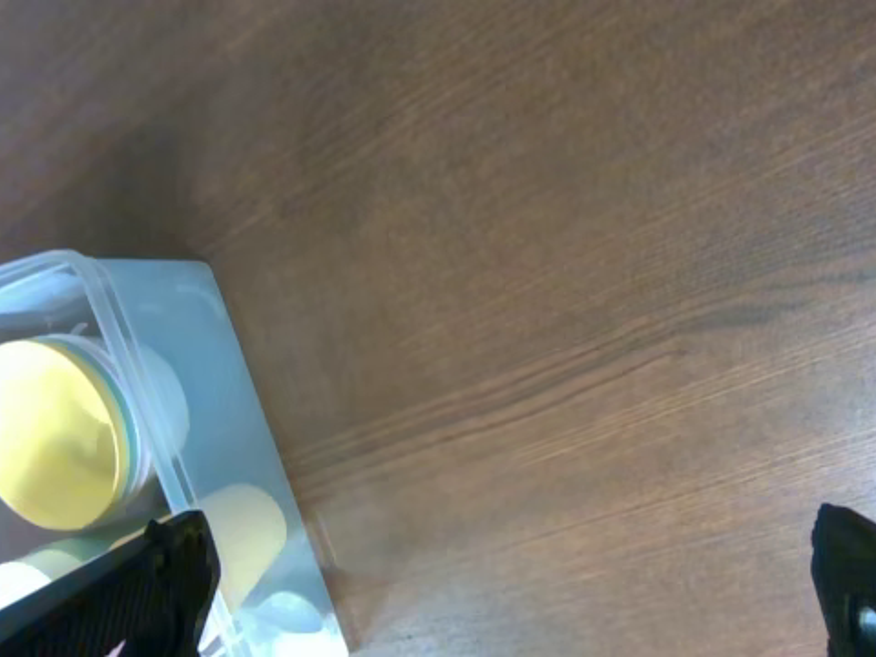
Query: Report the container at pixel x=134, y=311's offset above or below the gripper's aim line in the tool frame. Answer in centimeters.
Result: 5.0 down
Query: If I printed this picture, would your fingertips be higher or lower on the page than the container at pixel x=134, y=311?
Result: lower
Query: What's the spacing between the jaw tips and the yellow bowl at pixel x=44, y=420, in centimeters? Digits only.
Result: 38.2
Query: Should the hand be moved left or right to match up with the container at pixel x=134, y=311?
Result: left
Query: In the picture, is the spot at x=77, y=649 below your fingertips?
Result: yep
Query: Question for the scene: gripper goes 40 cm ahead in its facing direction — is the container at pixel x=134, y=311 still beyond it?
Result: nope
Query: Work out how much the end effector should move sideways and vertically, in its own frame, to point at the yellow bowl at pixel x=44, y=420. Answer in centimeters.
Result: 27.9 left / 12.9 down
